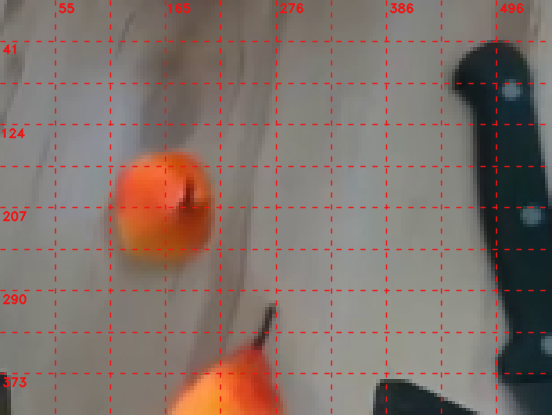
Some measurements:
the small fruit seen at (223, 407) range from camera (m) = 0.190
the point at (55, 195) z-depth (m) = 0.214
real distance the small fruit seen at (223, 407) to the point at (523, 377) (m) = 0.099
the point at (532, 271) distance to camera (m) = 0.244
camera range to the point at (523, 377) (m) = 0.238
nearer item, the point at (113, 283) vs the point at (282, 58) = point at (113, 283)
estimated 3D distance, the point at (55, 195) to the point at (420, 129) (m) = 0.119
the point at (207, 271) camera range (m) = 0.223
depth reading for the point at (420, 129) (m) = 0.256
